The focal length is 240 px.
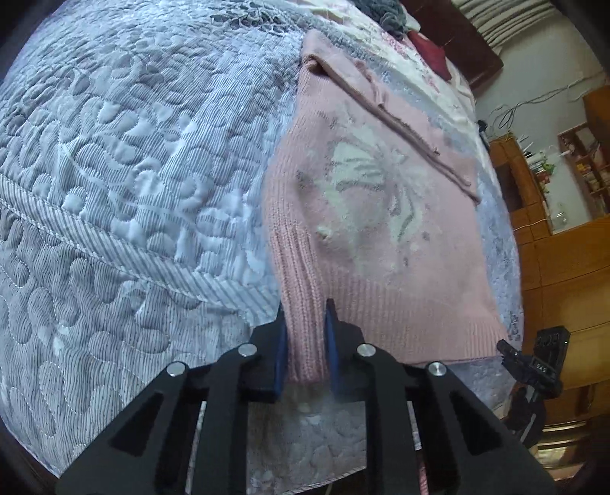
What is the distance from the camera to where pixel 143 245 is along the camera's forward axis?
11.1cm

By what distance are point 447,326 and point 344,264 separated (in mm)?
202

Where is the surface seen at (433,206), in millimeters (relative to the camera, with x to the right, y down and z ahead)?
(196, -67, 320)

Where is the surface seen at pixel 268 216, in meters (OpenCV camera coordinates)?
(-0.023, -0.020, 0.140)

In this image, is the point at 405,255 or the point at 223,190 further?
the point at 405,255

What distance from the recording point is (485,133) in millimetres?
1549

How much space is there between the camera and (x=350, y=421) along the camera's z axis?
0.155 meters

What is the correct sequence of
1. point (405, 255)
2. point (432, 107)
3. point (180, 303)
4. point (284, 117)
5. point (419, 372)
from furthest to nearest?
point (432, 107), point (405, 255), point (284, 117), point (180, 303), point (419, 372)

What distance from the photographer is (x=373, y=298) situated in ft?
0.628

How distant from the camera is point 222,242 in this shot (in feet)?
0.469

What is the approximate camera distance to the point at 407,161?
329 millimetres

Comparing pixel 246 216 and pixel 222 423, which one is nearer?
pixel 222 423

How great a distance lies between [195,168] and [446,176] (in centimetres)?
47.1

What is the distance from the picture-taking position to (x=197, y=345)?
0.377ft

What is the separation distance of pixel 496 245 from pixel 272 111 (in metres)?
0.635

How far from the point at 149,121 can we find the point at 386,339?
10.25 inches

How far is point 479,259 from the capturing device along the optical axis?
1.183 feet

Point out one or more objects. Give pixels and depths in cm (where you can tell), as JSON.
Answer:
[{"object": "bed", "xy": [114, 152]}, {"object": "pink sweater", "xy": [374, 213], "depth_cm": 21.7}]
